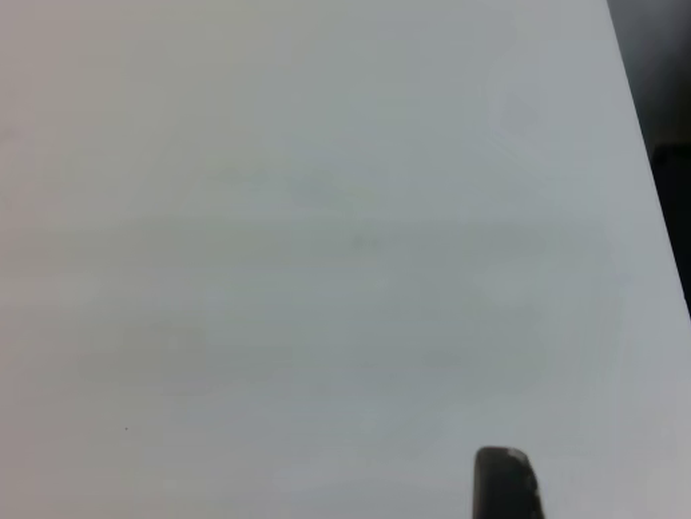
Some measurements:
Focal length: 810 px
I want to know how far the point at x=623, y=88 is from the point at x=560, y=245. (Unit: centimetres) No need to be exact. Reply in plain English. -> ~16 cm
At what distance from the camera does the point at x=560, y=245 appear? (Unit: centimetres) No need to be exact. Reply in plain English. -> Somewhere near 55 cm.
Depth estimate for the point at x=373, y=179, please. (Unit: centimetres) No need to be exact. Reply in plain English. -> The point at x=373, y=179 sits about 58 cm away.
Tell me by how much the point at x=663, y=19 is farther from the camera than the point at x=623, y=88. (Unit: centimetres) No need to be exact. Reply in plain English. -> 39 cm.
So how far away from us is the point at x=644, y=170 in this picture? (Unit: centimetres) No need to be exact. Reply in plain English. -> Its depth is about 58 cm.
